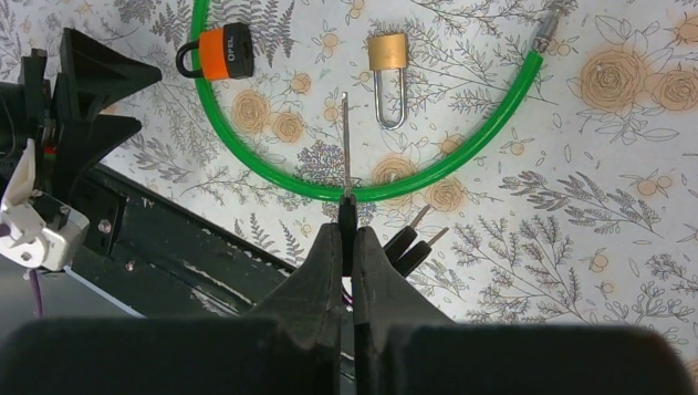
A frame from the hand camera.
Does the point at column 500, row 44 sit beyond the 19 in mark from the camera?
No

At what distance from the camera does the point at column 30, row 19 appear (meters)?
0.516

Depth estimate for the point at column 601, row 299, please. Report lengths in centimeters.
34.5

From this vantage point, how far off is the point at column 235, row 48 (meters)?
0.399

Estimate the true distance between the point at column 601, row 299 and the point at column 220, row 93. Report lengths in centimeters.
35.8

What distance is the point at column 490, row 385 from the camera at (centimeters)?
3.2

